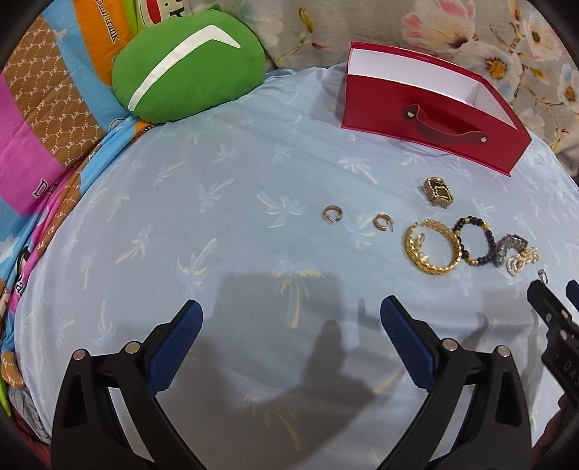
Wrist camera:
As far as I can tell, the spot at pixel (235,63) is 37.0 cm from the camera.
As far as I can tell, the spot at pixel (165,166) is 28.0 cm from the camera.
As far as I can tell, the spot at pixel (270,252) is 18.5 cm from the camera.
As far as I can tell, the spot at pixel (291,129) is 30.4 cm from the camera.
As far as I can tell, the spot at pixel (435,270) is 16.0 cm from the camera.
As far as I can tell, the spot at pixel (198,62) is 32.9 cm from the camera.
The z-distance from the camera to the spot at pixel (351,388) is 11.8 cm.
